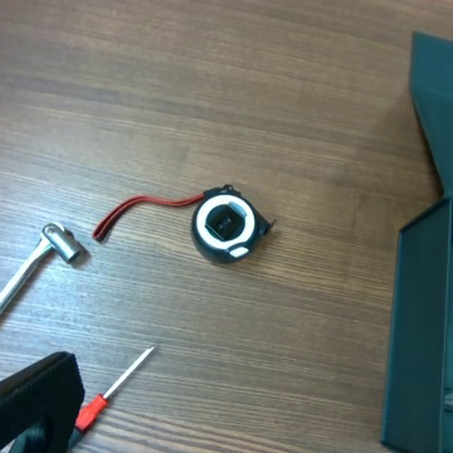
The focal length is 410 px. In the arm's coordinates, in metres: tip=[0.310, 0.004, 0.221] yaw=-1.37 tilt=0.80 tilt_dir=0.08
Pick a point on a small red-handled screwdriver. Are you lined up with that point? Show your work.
Small red-handled screwdriver: pixel (91, 410)
Going straight down, the gripper lands at: (234, 371)
Error right in the picture ≈ -0.101 m
Error up in the picture ≈ -0.028 m
Picture right, in the arm's axes = (cos(yaw), sin(yaw)) = (cos(-1.37), sin(-1.37)) = (0.199, -0.980)
Picture up, in the arm's axes = (-sin(yaw), cos(yaw)) = (0.980, 0.199)
Move = error right × picture right + error up × picture up = -0.101 × (0.199, -0.980) + (-0.028) × (0.980, 0.199) = (-0.048, 0.093) m
Target = tip + move = (0.310, 0.004) + (-0.048, 0.093) = (0.262, 0.097) m
Distance to move = √((-0.048)² + 0.093²) = 0.105 m
Lined up (within 0.02 m)? 0.105 ≥ 0.02, so no
